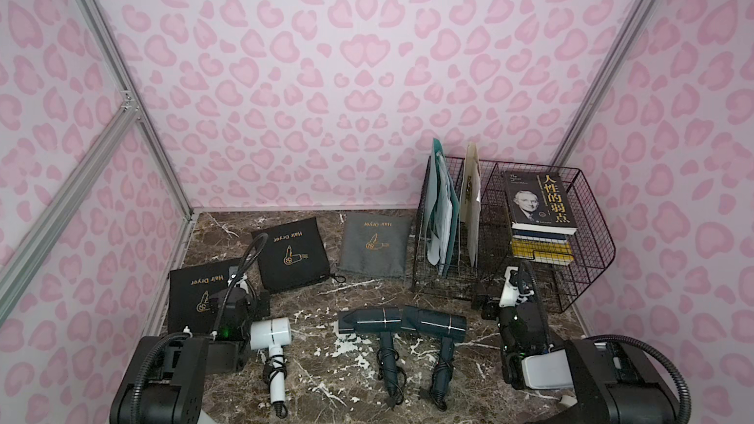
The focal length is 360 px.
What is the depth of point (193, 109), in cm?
99.6
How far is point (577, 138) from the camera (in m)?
1.029
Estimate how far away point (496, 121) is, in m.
1.035
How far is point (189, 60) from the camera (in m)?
0.904
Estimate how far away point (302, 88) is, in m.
0.966
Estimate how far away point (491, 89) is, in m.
0.967
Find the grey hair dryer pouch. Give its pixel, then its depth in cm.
(372, 244), 113.5 cm
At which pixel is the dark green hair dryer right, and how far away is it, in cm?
(451, 326), 89.3 cm
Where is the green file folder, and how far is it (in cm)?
(442, 236), 92.1 cm
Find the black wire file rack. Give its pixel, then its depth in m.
(531, 233), 0.888 m
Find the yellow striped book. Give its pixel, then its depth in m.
(551, 247), 0.972 m
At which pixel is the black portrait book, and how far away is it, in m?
(536, 202), 0.935 m
